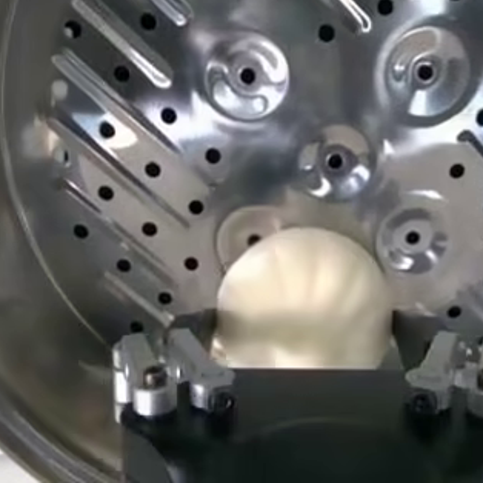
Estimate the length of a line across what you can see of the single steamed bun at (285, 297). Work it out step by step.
Real size ≈ 8.1 cm
Edges: (217, 297), (391, 297)
Size in the image = 391 − 217 = 174 px
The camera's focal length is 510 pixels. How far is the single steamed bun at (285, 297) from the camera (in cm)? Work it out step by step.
Distance = focal length × real size ÷ size in the image = 510 × 8.1 ÷ 174 = 23.7 cm
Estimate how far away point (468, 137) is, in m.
0.21
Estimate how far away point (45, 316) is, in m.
0.22
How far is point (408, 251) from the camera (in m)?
0.23
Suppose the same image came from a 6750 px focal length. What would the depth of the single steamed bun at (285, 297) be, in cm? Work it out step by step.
Distance = focal length × real size ÷ size in the image = 6750 × 8.1 ÷ 174 = 314.2 cm
